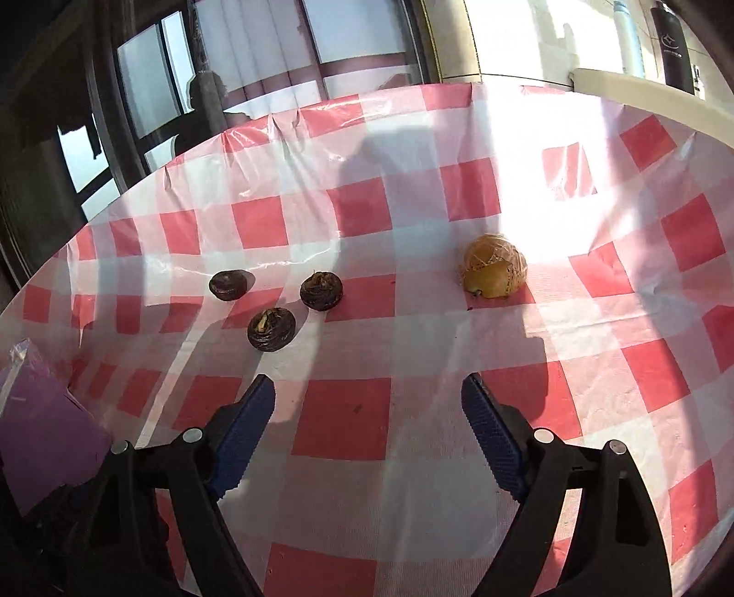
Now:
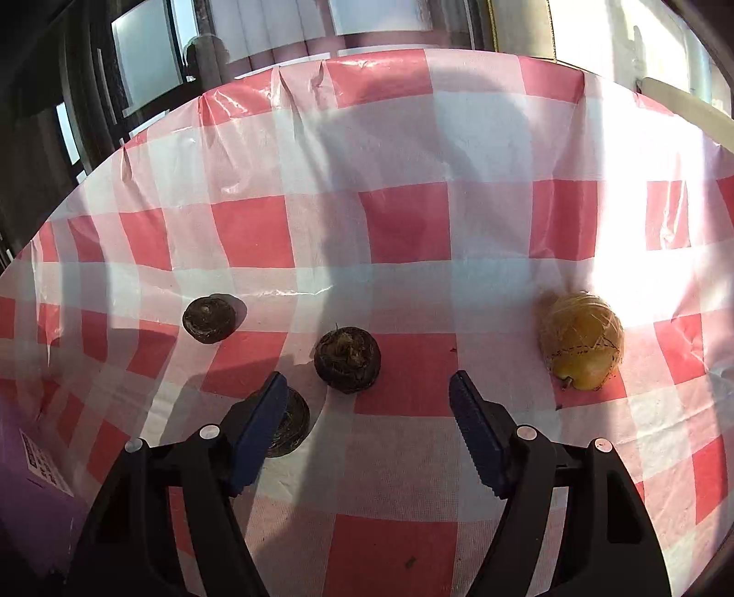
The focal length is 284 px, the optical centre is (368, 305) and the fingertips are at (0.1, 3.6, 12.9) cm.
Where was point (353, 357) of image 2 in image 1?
[322, 284]
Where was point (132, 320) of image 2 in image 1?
[164, 297]
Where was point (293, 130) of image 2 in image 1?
[283, 153]
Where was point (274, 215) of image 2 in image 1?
[273, 209]
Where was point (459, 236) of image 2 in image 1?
[395, 211]
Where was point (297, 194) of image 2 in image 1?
[288, 194]
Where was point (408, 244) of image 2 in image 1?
[362, 221]
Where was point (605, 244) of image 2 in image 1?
[508, 201]
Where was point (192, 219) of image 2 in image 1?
[217, 216]
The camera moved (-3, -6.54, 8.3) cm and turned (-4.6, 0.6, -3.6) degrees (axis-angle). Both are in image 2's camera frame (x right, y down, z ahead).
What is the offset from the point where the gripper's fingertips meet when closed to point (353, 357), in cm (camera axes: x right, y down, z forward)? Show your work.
Same point in image 1: (322, 284)
Lens distortion: small
Without the rotation = (322, 284) rotated by (4.6, -0.6, 3.6) degrees = (321, 258)
Parallax in y = 258 - 357 = -99 px
Pixels from centre = 258 - 305 = -47 px
Depth = (focal length · move down - pixels from centre · move ahead) / parallax = (284 · (-6.54) - (-47) · 8.3) / (-99) = (-1857.36 - (-390.1)) / (-99) = -1467.26 / (-99) = 14.8 cm
Right of the camera = (x - centre x) · depth / focal length = (353 - 368) · 14.8 / 284 = -0.8 cm
Down from the camera = (y - centre y) · depth / focal length = (357 - 305) · 14.8 / 284 = 2.7 cm
Offset = (right, down, depth) - fingertips = (-0.8, 2.7, 14.8) - (0.1, 3.6, 12.9) = (-0.9, -0.9, 1.9) cm
Between the fingers? no
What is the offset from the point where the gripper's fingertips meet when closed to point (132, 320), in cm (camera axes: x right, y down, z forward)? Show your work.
Same point in image 1: (164, 297)
Lens distortion: too large to triangulate
Depth by eye ≈ 21.4 cm
Right of the camera ≈ -24.1 cm
Down from the camera ≈ 1.6 cm
Offset = (right, down, depth) - fingertips = (-24.1, 1.6, 21.4) - (0.1, 3.6, 12.9) = (-24.2, -2.0, 8.5) cm
Between the fingers? no
